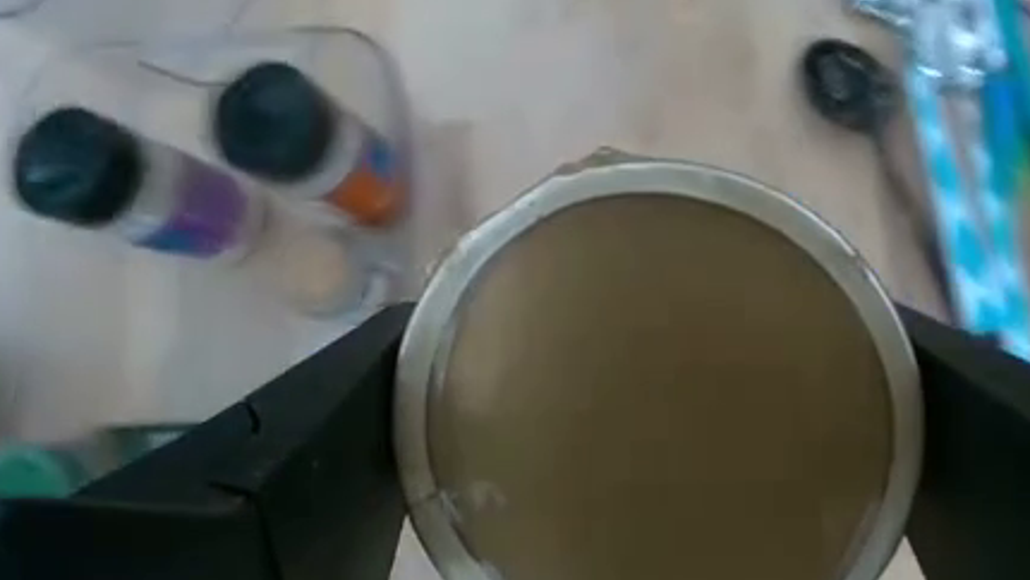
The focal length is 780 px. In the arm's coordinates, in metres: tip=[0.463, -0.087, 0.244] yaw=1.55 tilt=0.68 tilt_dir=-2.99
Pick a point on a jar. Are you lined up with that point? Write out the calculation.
Jar: at (655, 387)
Where the gripper would land if it went straight down: (631, 324)
Offset right in the picture ≈ 0.004 m
Offset up in the picture ≈ -0.010 m
Picture right, in the arm's axes = (cos(yaw), sin(yaw)) = (cos(1.55), sin(1.55)) = (0.021, 1.000)
Picture up, in the arm's axes = (-sin(yaw), cos(yaw)) = (-1.000, 0.021)
Move = offset right × picture right + offset up × picture up = 0.004 × (0.021, 1.000) + (-0.010) × (-1.000, 0.021) = (0.010, 0.004) m
New position = tip + move = (0.463, -0.087) + (0.010, 0.004) = (0.473, -0.083) m
Length of the move = √(0.010² + 0.004²) = 0.011 m
Lined up (within 0.02 m)? 0.011 < 0.02, so yes
